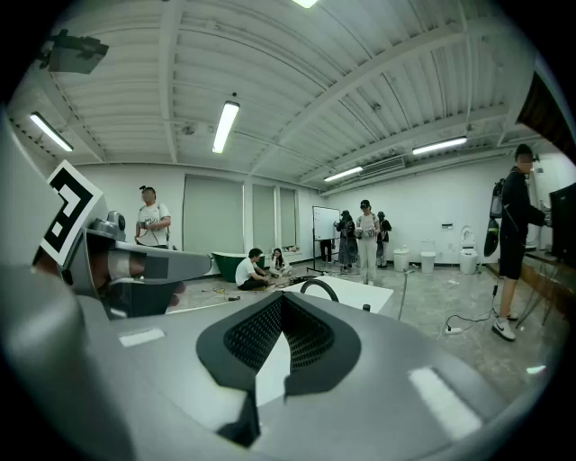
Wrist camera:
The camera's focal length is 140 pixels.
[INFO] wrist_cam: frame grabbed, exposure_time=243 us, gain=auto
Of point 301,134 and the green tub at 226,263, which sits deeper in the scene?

green tub at 226,263

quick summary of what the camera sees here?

A fisheye view over a grey gripper shows a large white room with a ribbed ceiling and strip lights, where several people are standing or sitting on the floor, with toilets along the back wall.

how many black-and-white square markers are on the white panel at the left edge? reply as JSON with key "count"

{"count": 1}

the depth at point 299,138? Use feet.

7.9

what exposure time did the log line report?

The log reported an exposure time of 243 us.

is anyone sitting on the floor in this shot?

Yes, there are people sitting on the floor toward the back of the room.

